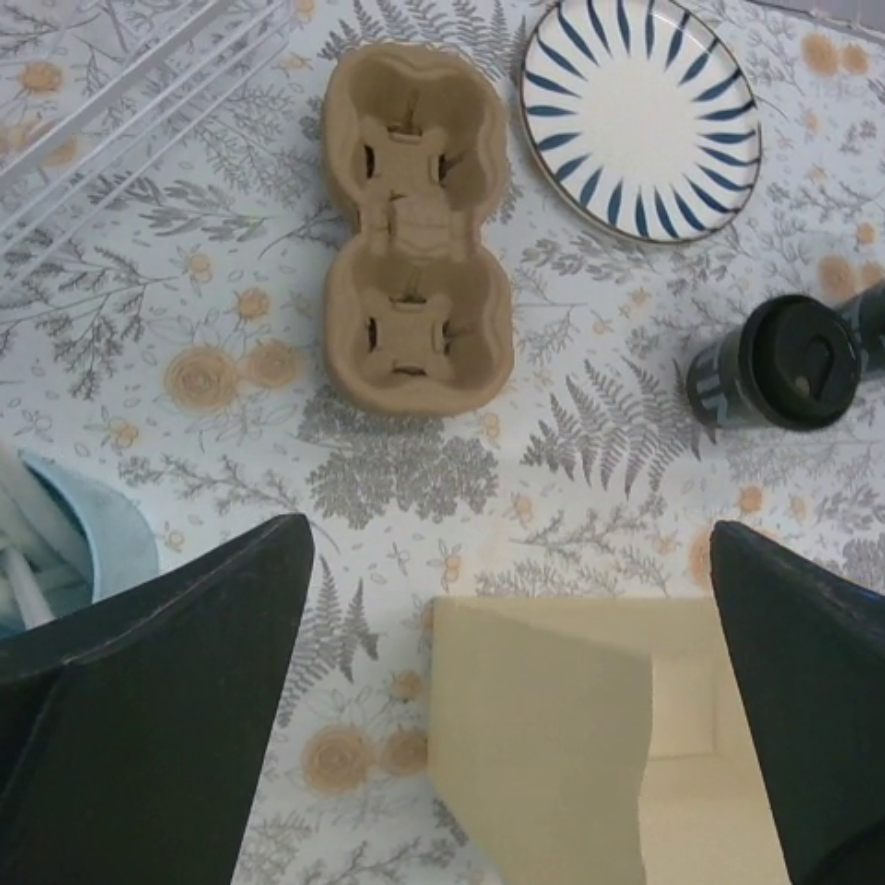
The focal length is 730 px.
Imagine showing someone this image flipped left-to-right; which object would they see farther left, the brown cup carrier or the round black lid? the round black lid
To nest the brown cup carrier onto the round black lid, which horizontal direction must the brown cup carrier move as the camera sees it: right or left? right
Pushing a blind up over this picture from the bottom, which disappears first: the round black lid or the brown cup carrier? the round black lid
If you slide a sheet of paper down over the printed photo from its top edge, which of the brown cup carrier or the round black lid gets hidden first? the brown cup carrier
